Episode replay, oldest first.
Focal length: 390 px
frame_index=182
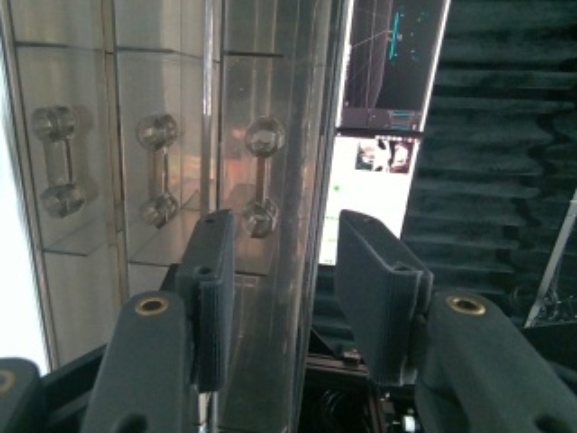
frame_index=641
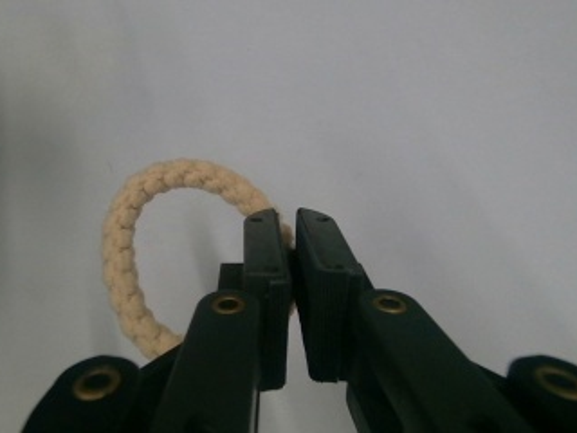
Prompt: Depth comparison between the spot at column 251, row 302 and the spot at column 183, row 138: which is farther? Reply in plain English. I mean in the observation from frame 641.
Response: Comparing the spot at column 251, row 302 with the spot at column 183, row 138, the object at greater depth is the spot at column 183, row 138.

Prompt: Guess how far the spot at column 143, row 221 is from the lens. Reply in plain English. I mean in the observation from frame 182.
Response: The range from the camera to the spot at column 143, row 221 is 115 millimeters.

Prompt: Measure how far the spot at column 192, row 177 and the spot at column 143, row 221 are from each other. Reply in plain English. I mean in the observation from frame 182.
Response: As the crow flies, the spot at column 192, row 177 to the spot at column 143, row 221 is 21 millimeters.

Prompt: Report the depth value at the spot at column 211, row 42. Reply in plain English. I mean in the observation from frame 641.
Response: The camera is separated from the spot at column 211, row 42 by 224 millimeters.

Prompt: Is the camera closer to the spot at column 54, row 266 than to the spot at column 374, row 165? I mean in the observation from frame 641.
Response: yes

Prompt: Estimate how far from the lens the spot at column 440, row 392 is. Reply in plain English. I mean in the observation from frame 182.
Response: The depth of the spot at column 440, row 392 is 68 millimeters.

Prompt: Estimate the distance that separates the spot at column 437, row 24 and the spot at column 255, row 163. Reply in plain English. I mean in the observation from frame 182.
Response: distance from the spot at column 437, row 24 to the spot at column 255, row 163 is roughly 1572 millimeters

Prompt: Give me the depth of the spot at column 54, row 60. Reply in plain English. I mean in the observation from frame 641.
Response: The z-distance from the camera to the spot at column 54, row 60 is 215 millimeters.

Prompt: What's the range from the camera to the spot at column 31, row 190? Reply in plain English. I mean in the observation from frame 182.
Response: The z-distance from the camera to the spot at column 31, row 190 is 127 millimeters.

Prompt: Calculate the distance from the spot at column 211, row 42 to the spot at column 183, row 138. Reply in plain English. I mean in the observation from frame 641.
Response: The distance separating the spot at column 211, row 42 and the spot at column 183, row 138 is roughly 72 millimeters.

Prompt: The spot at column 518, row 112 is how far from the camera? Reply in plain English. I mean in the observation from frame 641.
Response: The spot at column 518, row 112 has a depth from the camera of 199 millimeters.

